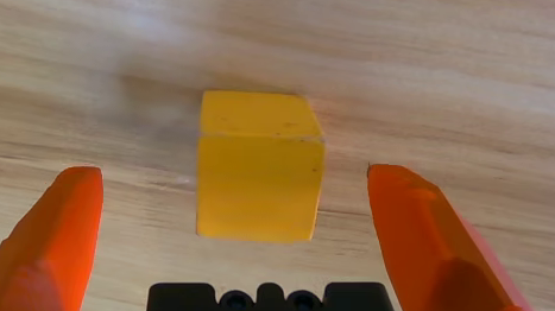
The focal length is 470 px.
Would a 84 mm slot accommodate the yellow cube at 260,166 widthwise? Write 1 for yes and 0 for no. 1
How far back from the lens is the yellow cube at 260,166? Roughly 143 mm.
